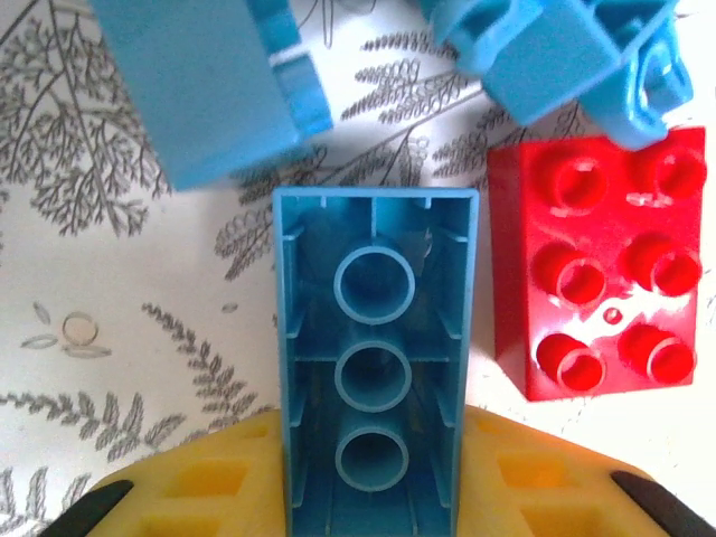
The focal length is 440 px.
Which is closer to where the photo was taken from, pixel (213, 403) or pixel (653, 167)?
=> Pixel (653, 167)
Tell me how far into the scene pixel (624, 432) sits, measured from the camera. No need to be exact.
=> Around 0.10 m
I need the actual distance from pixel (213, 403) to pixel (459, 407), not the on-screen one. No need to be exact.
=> Around 0.06 m
